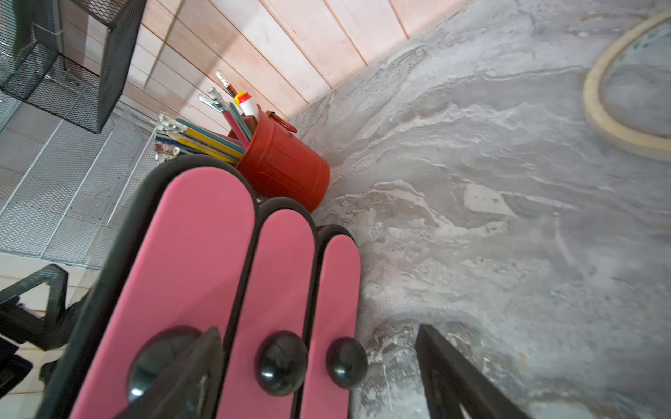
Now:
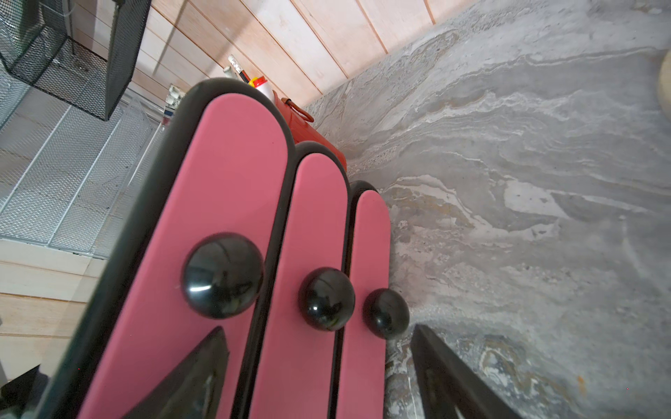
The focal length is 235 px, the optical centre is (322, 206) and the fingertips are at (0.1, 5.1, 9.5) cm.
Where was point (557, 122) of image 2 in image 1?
[506, 131]
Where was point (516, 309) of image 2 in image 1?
[472, 298]
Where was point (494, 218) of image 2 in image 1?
[455, 218]
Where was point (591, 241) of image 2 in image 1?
[532, 235]
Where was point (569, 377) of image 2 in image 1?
[513, 354]
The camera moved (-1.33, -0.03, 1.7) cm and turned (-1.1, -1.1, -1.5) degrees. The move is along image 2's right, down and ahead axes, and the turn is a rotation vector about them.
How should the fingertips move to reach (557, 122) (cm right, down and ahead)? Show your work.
Match in image 1: (506, 131)
Lens distortion: small
Corrected for the turn = (506, 131) rotated by (1.1, 1.1, 1.5) degrees = (517, 130)
Shift in x = 517 - 557 = -40 px
Pixels from centre = 517 - 322 = 195 px
Depth = (focal length * move right - pixels from centre * move ahead) / shift = (235 * (-1.33) - 195 * 1.7) / (-40) = (-312.55 - 331.5) / (-40) = -644.05 / (-40) = 16.1 cm
Right of the camera ≈ 16.3 cm
Down from the camera ≈ -5.4 cm
From the fingertips = (right, down, depth) - fingertips = (16.3, -5.4, 16.1) - (0.1, 5.1, 9.5) = (16.2, -10.5, 6.6) cm
Is that point where the fingertips would close? no
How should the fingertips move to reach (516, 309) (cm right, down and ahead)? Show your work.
Match in image 1: (472, 298)
Lens distortion: small
Corrected for the turn = (472, 298) rotated by (1.1, 1.1, 1.5) degrees = (475, 298)
Shift in x = 475 - 516 = -41 px
Pixels from centre = 475 - 322 = 153 px
Depth = (focal length * move right - pixels from centre * move ahead) / shift = (235 * (-1.33) - 153 * 1.7) / (-41) = (-312.55 - 260.1) / (-41) = -572.65 / (-41) = 14.0 cm
Right of the camera ≈ 11.6 cm
Down from the camera ≈ 5.8 cm
From the fingertips = (right, down, depth) - fingertips = (11.6, 5.8, 14.0) - (0.1, 5.1, 9.5) = (11.5, 0.7, 4.5) cm
Is that point where the fingertips would close? no
